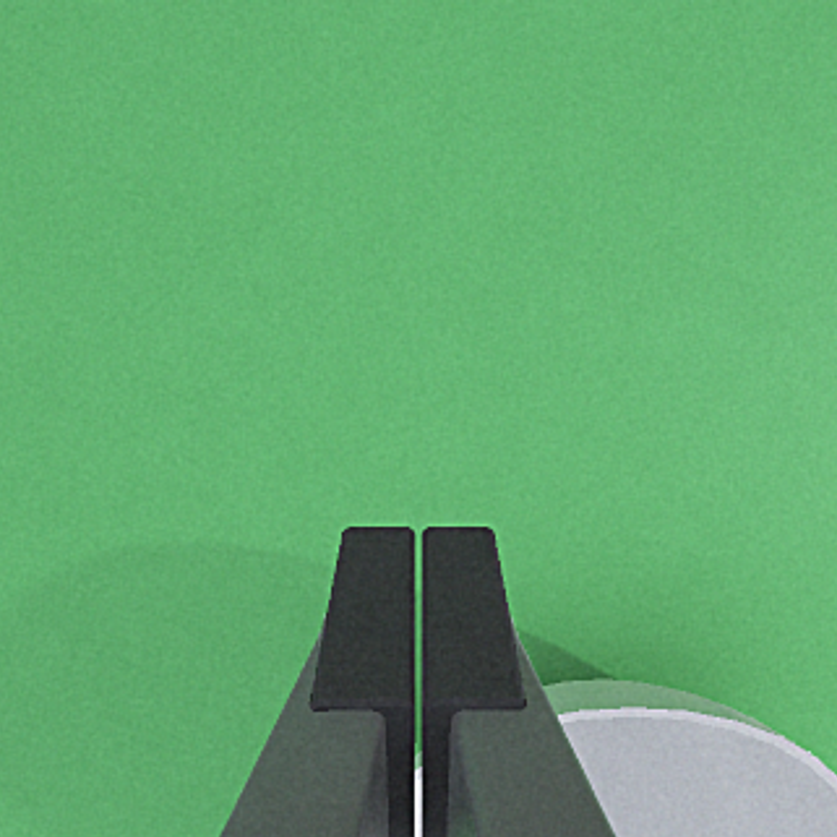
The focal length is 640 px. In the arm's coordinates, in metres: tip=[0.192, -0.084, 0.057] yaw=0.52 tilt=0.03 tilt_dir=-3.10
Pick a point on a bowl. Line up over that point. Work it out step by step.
Bowl: at (681, 822)
Spot straight below the gripper: (427, 391)
Error right in the picture ≈ 0.094 m
Error up in the picture ≈ -0.162 m
Picture right, in the arm's axes = (cos(yaw), sin(yaw)) = (cos(0.52), sin(0.52)) = (0.868, 0.497)
Picture up, in the arm's axes = (-sin(yaw), cos(yaw)) = (-0.497, 0.868)
Move = error right × picture right + error up × picture up = 0.094 × (0.868, 0.497) + (-0.162) × (-0.497, 0.868) = (0.162, -0.094) m
New position = tip + move = (0.192, -0.084) + (0.162, -0.094) = (0.354, -0.178) m
Length of the move = √(0.162² + (-0.094)²) = 0.187 m
Already lined up (within 0.02 m)? 0.187 ≥ 0.02, so no
